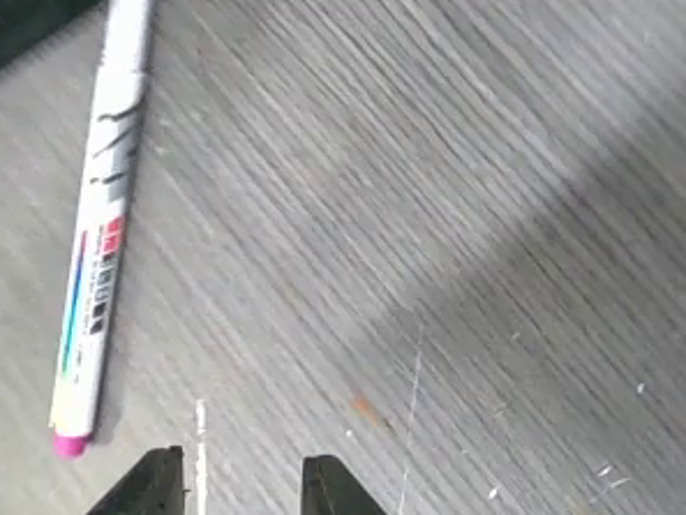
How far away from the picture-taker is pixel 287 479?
0.663 feet

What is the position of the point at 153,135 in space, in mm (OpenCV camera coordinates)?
(-44, -28, 209)

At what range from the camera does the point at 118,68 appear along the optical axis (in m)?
0.209

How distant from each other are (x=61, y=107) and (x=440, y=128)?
0.331ft

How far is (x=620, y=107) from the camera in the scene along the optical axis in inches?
6.19

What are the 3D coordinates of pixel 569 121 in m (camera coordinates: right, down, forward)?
(0.038, -0.023, 0.162)

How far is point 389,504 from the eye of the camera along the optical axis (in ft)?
0.620

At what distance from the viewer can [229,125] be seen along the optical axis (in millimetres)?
198

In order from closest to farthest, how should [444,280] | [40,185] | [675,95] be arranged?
[675,95], [444,280], [40,185]

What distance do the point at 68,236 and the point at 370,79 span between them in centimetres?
9.4

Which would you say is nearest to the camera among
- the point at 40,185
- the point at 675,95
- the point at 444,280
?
the point at 675,95

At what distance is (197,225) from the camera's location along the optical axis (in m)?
0.206

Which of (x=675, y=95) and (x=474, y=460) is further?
(x=474, y=460)

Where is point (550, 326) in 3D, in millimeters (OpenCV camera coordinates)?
(37, 13, 167)

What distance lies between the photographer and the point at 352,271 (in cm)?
18.7

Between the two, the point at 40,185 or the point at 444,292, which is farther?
the point at 40,185

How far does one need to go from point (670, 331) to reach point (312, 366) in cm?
7.3

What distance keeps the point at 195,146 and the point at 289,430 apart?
6.7 cm

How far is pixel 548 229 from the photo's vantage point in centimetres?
16.5

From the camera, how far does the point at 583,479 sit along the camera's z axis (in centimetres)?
16.7

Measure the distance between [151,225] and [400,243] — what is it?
0.214 ft

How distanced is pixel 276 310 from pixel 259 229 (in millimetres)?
18

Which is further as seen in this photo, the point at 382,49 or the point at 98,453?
the point at 98,453
